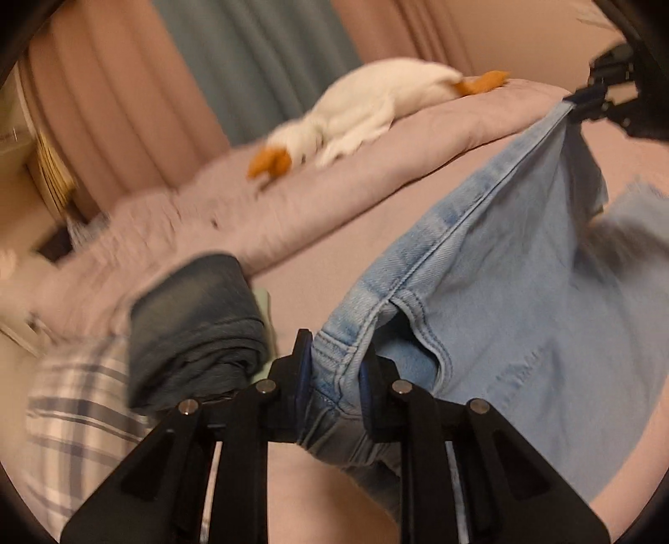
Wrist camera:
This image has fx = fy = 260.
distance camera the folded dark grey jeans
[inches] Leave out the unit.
9.7

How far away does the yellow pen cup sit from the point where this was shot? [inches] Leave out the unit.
Yellow pen cup not visible

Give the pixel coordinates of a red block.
Red block not found

